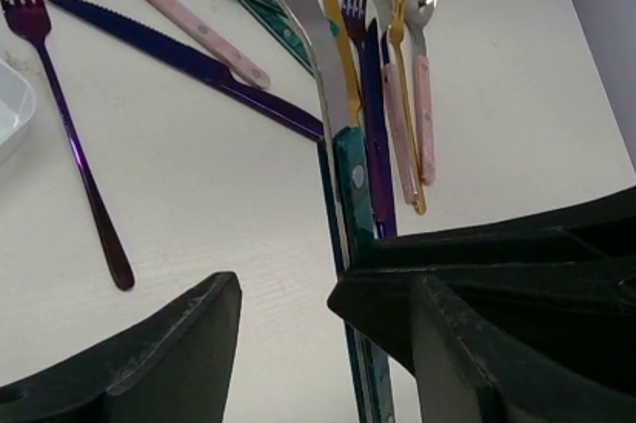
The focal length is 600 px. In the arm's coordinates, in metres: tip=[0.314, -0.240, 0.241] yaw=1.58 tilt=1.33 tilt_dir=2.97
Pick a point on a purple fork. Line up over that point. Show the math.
Purple fork: pixel (71, 131)
Spot straight below the gripper: (96, 375)
Offset right in the image ≈ -0.037 m
Offset up in the image ≈ 0.132 m
Image right, in the arm's axes = (cos(yaw), sin(yaw)) = (cos(1.58), sin(1.58)) = (-0.009, 1.000)
Image up, in the arm's axes = (-sin(yaw), cos(yaw)) = (-1.000, -0.009)
Move = offset right · image right + offset up · image up = -0.037 · (-0.009, 1.000) + 0.132 · (-1.000, -0.009) = (-0.132, -0.038) m
Goal = tip + move = (0.314, -0.240) + (-0.132, -0.038) = (0.182, -0.278) m
Distance to move = √((-0.132)² + (-0.038)²) = 0.137 m
Already lined up (within 0.02 m)? 0.137 ≥ 0.02, so no
